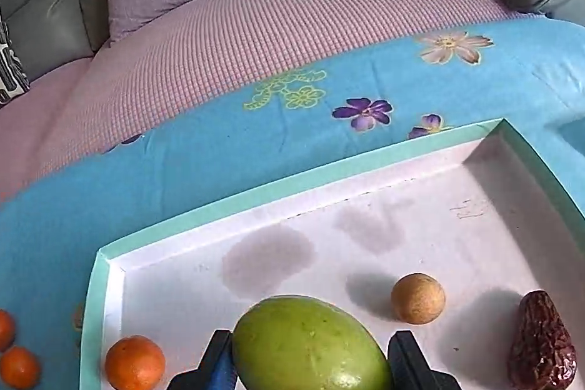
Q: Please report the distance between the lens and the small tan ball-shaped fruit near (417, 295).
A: 6.9 in.
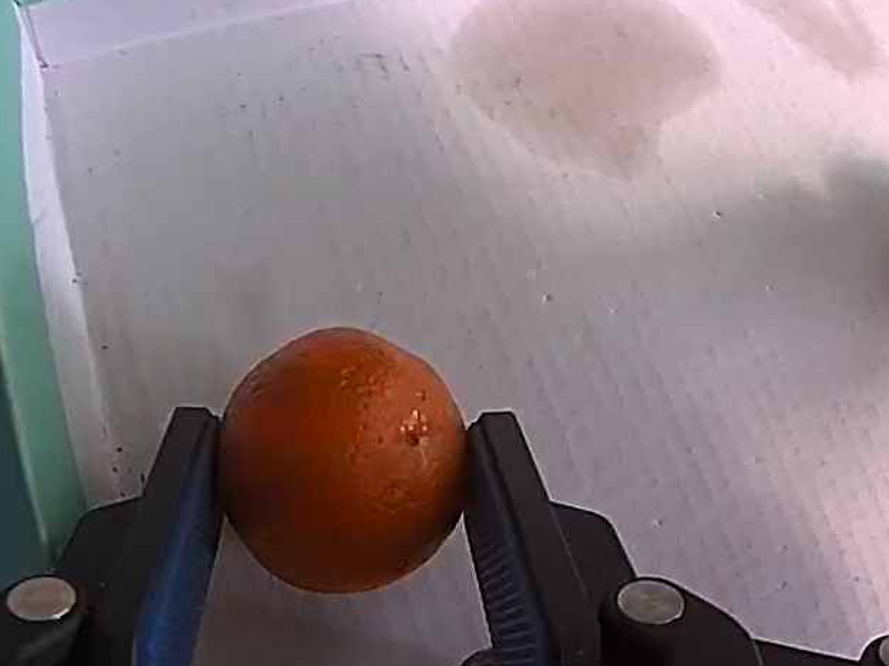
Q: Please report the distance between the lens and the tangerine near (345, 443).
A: 4.0 in.
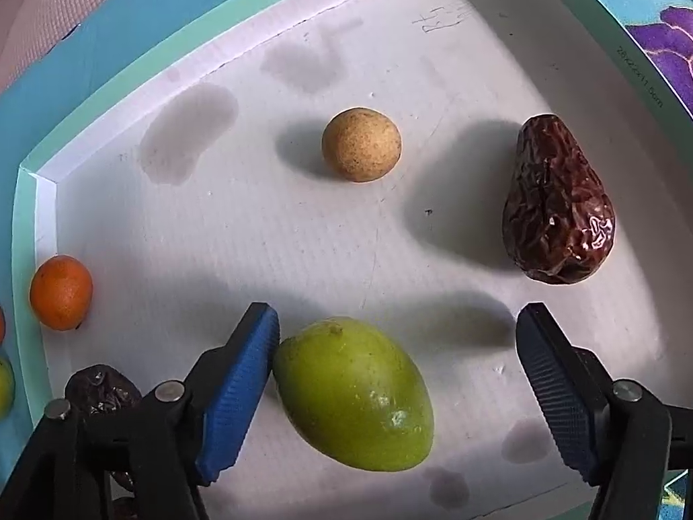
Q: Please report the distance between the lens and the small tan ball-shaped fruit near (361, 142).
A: 5.1 in.
